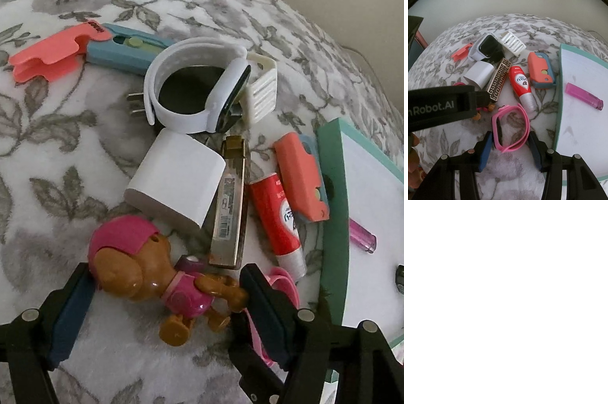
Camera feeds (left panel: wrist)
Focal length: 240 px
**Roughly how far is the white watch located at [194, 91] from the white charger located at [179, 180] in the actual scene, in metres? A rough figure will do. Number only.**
0.06

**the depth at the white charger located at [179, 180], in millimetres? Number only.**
120

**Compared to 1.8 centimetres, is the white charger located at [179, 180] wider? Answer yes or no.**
yes

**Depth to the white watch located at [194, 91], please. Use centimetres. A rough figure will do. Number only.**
13

